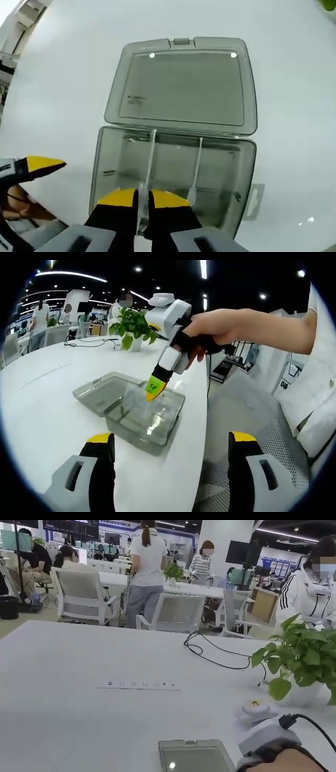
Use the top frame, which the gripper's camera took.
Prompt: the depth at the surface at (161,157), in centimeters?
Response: 18.5 centimeters.

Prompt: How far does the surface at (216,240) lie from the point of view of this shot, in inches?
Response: 2.0 inches.

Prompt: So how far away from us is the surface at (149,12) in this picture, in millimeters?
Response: 234 millimeters.

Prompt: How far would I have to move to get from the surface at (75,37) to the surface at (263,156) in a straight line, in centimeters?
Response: 44.1 centimeters.

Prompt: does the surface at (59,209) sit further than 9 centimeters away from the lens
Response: Yes.

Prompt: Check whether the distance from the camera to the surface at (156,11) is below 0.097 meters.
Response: No.

